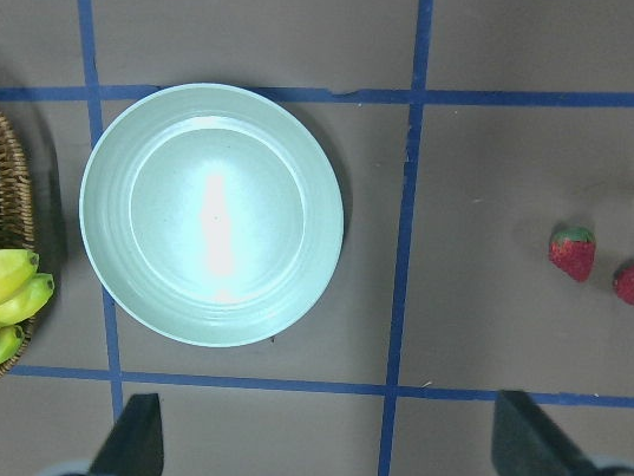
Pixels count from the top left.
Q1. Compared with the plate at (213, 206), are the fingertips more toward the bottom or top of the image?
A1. bottom

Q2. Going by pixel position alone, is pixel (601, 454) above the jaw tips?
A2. no

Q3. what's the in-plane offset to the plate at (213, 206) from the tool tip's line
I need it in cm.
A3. 7.5 centimetres left, 3.1 centimetres up

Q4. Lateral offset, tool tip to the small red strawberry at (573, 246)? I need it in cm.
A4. 18.6 centimetres right

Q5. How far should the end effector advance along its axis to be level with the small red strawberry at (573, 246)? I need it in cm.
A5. approx. 24.4 centimetres

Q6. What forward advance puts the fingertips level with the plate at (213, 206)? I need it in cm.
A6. approx. 27.5 centimetres

